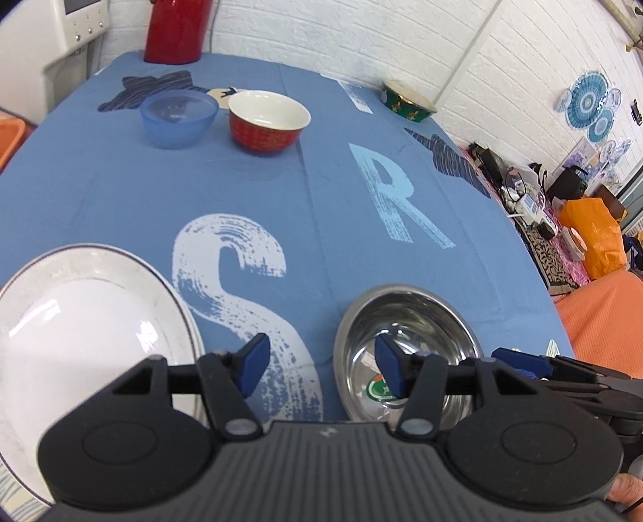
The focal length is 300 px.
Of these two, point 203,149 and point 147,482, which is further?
point 203,149

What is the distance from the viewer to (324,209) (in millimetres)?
341

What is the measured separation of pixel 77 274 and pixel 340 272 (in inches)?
9.30

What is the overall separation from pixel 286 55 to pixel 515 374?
0.81 metres

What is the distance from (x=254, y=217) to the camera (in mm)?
295

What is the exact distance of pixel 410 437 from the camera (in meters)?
0.06

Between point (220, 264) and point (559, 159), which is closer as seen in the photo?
point (220, 264)

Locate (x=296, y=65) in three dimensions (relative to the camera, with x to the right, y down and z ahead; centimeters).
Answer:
(-9.2, -52.5, 65.1)

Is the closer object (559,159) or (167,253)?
(167,253)

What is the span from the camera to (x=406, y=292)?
0.24 metres

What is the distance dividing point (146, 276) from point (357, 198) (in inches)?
10.88

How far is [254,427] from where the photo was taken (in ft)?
0.19

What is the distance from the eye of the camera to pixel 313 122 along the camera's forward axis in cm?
47.0

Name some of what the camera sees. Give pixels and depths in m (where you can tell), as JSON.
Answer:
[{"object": "red bowl", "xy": [267, 121]}, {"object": "green bowl", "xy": [406, 100], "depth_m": 0.634}, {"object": "plates", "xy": [84, 321], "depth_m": 0.161}]

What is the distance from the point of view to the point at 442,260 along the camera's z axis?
374mm

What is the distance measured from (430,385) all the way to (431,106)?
2.609 ft

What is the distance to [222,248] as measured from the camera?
0.854 feet

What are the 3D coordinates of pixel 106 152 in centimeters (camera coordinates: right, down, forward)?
(-27.2, -13.8, 26.6)
